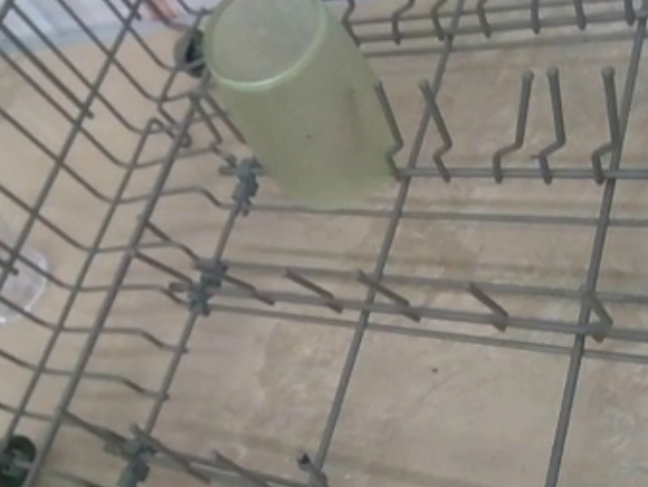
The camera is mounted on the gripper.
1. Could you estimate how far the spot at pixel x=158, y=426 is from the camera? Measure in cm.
approximately 45.4 cm
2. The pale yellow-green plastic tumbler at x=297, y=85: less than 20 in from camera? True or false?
true
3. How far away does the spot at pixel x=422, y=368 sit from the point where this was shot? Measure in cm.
approximately 40.2 cm
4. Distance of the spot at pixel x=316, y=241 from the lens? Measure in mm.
approximately 477 mm
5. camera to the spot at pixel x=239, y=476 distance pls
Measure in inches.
approximately 16.2 in
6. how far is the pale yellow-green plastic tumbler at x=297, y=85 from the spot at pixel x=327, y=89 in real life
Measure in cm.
approximately 1.8 cm
